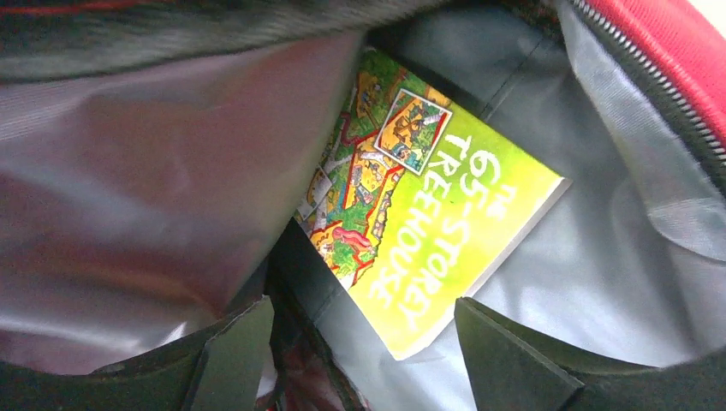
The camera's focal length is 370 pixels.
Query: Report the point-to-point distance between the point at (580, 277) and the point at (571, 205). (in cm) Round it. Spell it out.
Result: four centimetres
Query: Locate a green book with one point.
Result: (419, 231)
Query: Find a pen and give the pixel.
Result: not in frame
